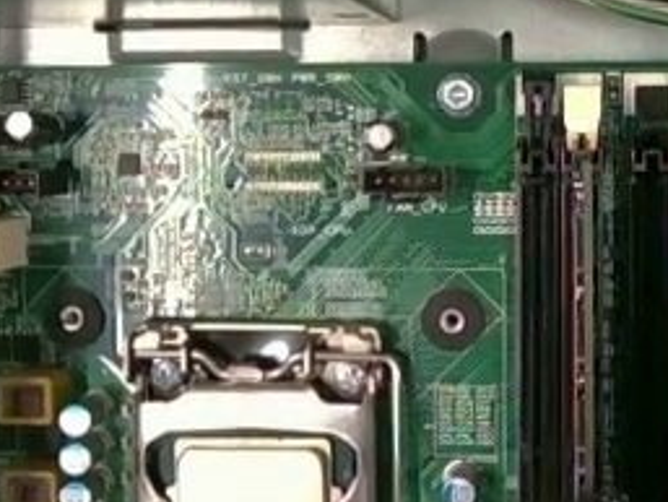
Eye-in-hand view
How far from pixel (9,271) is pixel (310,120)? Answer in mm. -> roughly 67mm
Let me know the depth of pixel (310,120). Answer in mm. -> 202mm.
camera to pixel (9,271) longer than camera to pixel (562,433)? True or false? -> true
